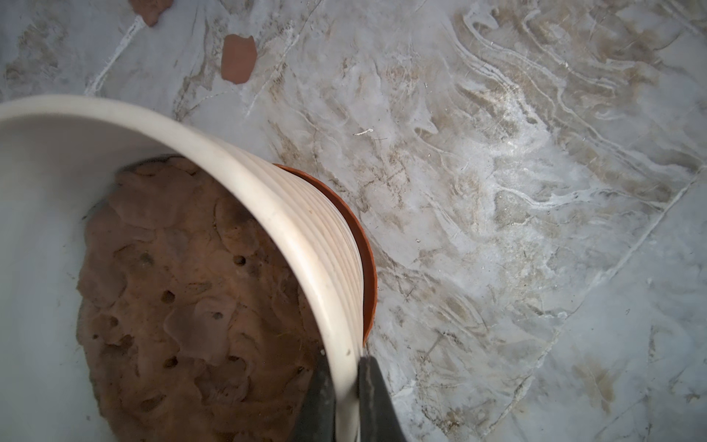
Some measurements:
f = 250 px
Distance from the point at (x=60, y=82) to the point at (x=371, y=33) (millimeters)? 325 mm
distance from camera to the point at (x=609, y=252) (millimeters)? 227 mm
Distance from the point at (x=451, y=305) to the point at (x=479, y=418) (millimeters)? 117 mm
What is the depth value of the point at (x=479, y=418) (millimeters)? 256 mm
